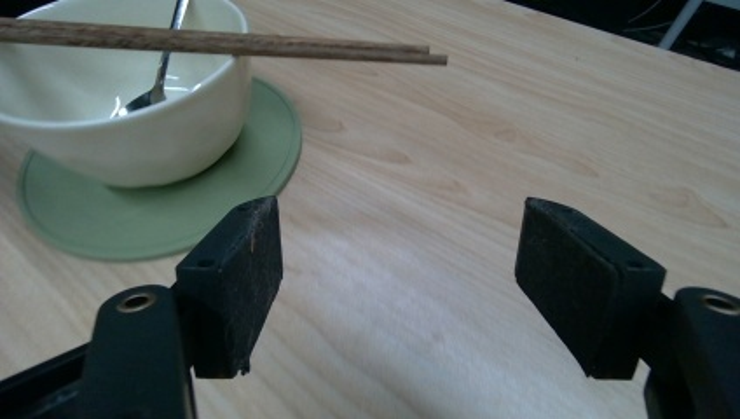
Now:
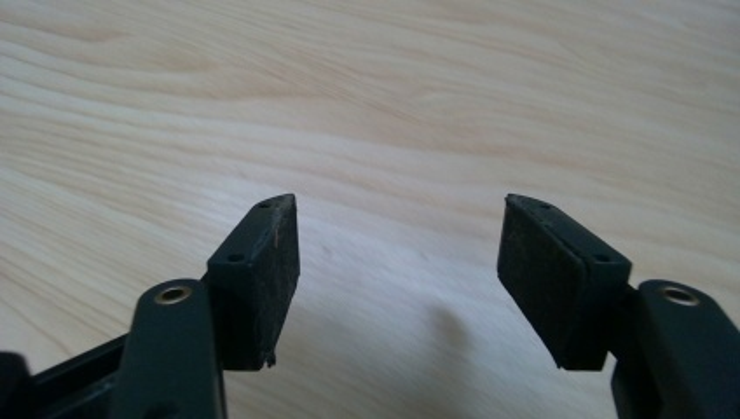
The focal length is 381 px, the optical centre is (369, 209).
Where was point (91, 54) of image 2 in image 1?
out of view
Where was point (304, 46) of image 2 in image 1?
out of view
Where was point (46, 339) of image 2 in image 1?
out of view
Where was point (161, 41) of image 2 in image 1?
out of view
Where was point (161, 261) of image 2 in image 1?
out of view
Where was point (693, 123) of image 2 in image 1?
out of view
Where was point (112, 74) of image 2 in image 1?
out of view
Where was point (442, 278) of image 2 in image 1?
out of view
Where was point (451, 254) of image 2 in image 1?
out of view
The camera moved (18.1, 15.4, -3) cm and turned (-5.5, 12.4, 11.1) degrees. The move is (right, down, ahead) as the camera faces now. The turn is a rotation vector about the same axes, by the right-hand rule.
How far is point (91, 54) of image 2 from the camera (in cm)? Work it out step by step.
In image 1: out of view, so can't triangulate
Depth by eye ≈ 17.7 cm
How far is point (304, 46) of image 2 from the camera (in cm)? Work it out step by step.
In image 1: out of view, so can't triangulate
Depth by eye ≈ 19.3 cm
